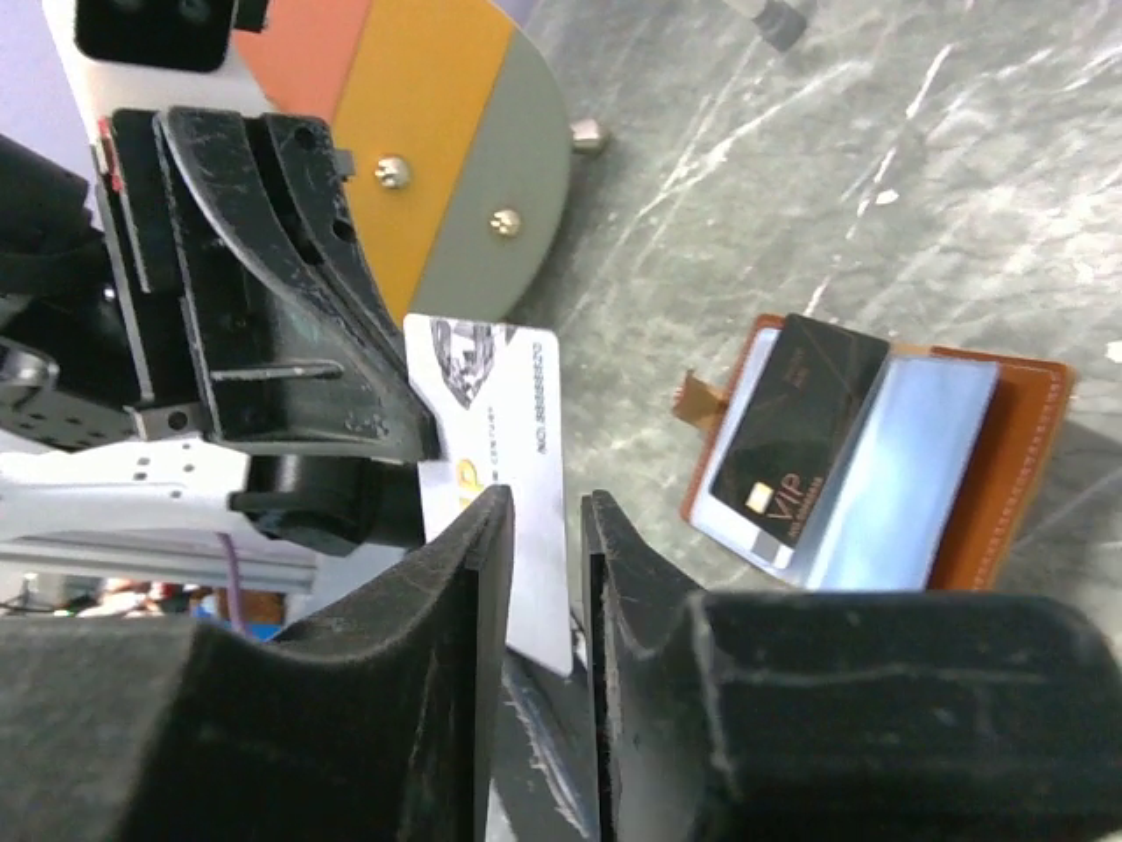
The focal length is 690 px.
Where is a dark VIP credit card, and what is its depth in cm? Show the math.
Pixel: (819, 372)
Edge pixels: (748, 518), (840, 329)
Apparent size = √((840 − 748)² + (518 − 329)²) = 210 px
True size ≈ 8.4 cm
Distance from the camera = focal length × true size ÷ apparent size = 690 × 8.4 ÷ 210 = 27.6 cm
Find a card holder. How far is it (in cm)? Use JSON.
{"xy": [1029, 399], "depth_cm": 18.5}
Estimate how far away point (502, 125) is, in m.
0.43
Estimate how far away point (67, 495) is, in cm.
42.7
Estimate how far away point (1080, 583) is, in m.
0.20
